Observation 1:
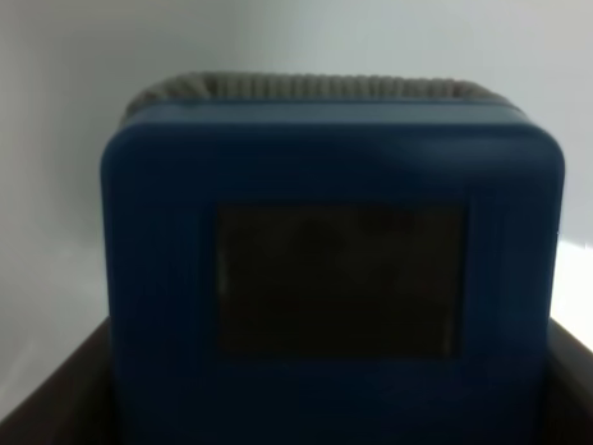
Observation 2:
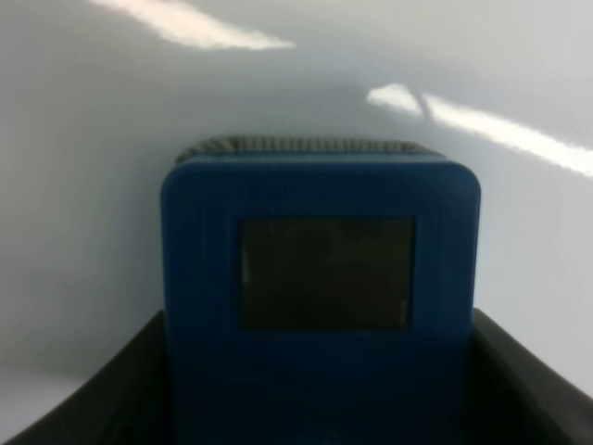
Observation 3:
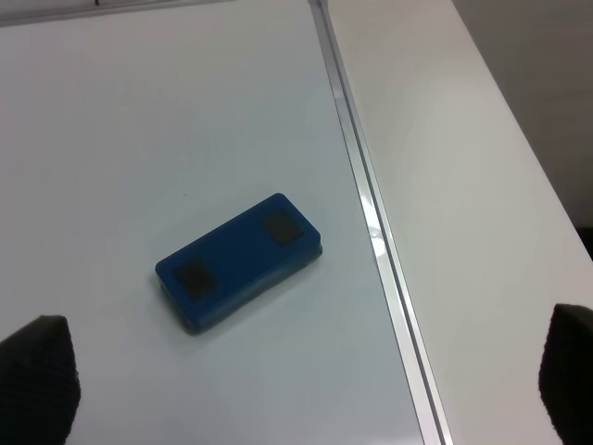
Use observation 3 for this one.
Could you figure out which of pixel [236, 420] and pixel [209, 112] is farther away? pixel [209, 112]
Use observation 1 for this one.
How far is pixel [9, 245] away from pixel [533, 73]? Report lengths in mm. around 168 millimeters
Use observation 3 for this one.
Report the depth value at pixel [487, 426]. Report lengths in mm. around 375 millimeters
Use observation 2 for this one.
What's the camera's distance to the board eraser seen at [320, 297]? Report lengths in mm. around 99 millimeters
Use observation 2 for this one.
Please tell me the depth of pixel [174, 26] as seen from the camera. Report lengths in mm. around 127 millimeters
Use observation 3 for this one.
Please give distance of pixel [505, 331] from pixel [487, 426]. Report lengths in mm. around 77 millimeters
